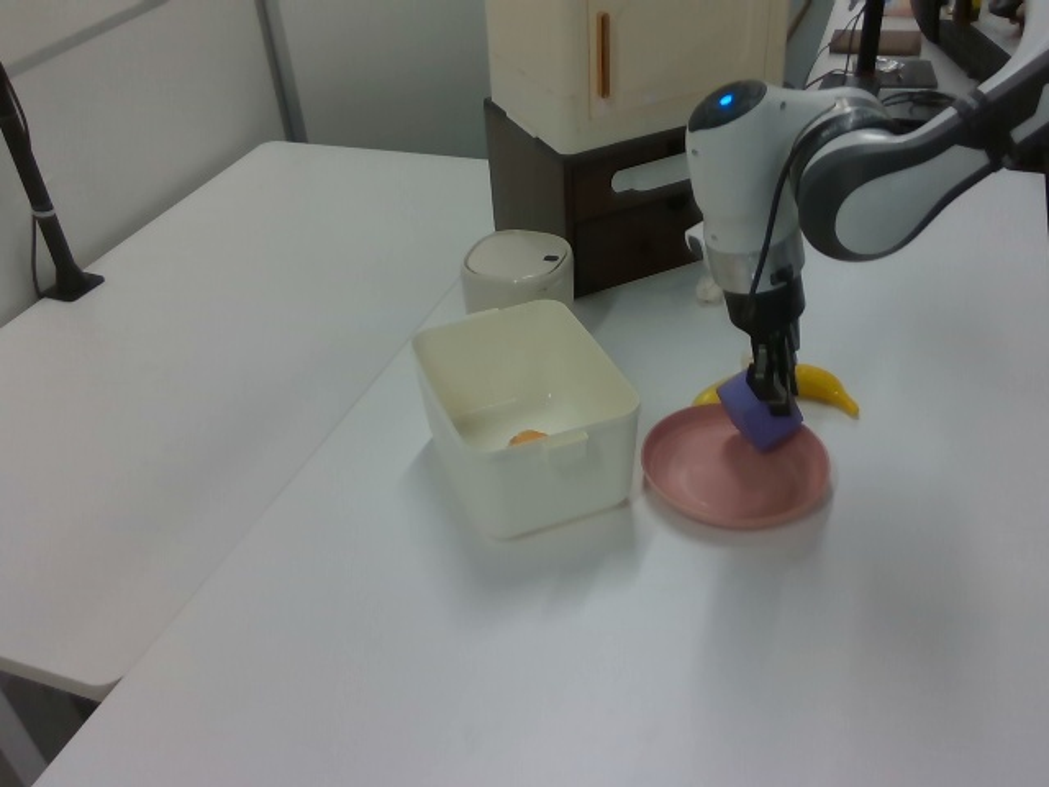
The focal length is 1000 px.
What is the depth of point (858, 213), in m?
0.776
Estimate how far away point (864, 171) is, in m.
0.769
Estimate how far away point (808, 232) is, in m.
0.813
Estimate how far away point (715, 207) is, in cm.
88.1
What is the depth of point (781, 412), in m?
1.048
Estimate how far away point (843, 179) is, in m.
0.775
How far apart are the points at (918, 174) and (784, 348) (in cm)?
26.2
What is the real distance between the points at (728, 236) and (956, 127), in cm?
21.3
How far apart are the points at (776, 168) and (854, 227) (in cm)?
10.8
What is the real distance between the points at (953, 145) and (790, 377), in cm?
35.3
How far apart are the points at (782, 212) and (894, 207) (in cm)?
13.1
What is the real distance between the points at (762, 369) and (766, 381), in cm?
1.2
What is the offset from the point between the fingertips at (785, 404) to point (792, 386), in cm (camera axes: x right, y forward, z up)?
0.7, -0.2, 1.9
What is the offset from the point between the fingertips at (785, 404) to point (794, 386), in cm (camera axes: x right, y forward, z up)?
0.8, -0.3, 1.9
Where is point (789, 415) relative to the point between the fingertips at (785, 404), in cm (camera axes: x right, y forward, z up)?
-0.1, -1.9, -1.2
